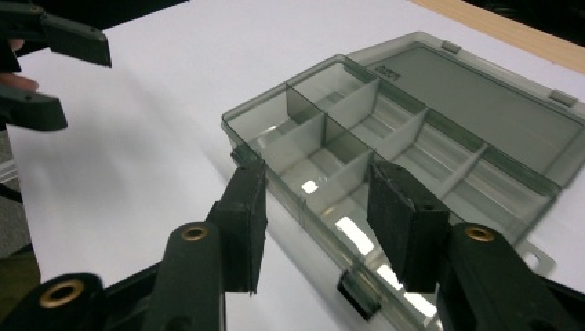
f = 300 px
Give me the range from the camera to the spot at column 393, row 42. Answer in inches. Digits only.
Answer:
12.7
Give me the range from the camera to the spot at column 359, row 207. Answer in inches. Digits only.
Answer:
8.8
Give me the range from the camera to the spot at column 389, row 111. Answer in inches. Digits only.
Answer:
10.5
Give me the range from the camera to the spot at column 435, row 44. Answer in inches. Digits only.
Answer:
13.4
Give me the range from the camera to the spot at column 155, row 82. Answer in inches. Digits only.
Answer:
12.9
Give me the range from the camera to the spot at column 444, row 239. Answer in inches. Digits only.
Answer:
2.8
